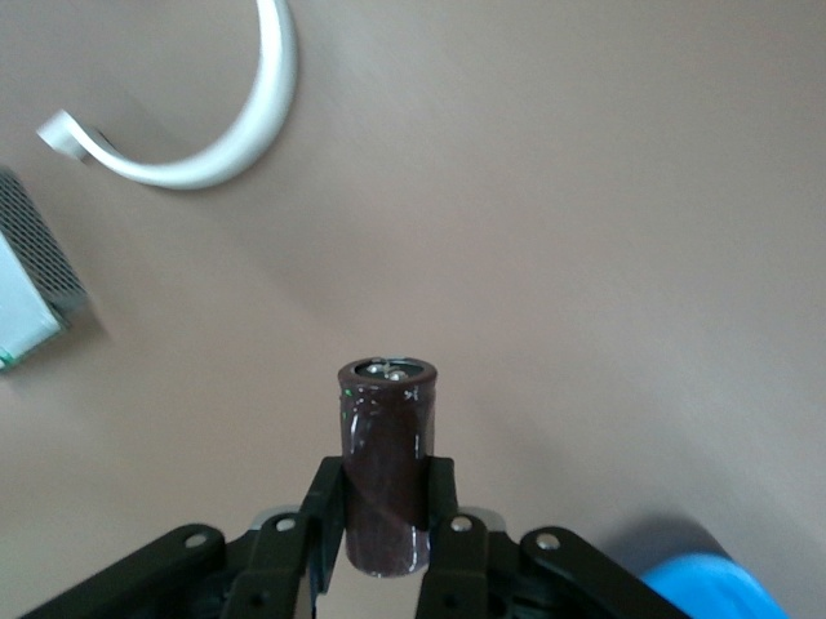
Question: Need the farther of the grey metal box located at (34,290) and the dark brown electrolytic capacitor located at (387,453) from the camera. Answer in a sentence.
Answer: Depth comparison of the grey metal box located at (34,290) and the dark brown electrolytic capacitor located at (387,453): the farther is the grey metal box.

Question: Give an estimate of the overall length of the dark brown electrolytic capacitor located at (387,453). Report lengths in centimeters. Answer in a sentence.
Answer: In the real world, the longest dimension of the dark brown electrolytic capacitor located at (387,453) is about 6.4 centimeters.

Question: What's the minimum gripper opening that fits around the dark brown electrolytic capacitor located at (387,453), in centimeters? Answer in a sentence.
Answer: Width-wise, the dark brown electrolytic capacitor located at (387,453) comes in at 2.6 centimeters.

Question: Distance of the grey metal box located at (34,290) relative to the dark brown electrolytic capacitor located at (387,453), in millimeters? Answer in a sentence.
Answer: The distance of the dark brown electrolytic capacitor located at (387,453) from the grey metal box located at (34,290) is about 307 millimeters.

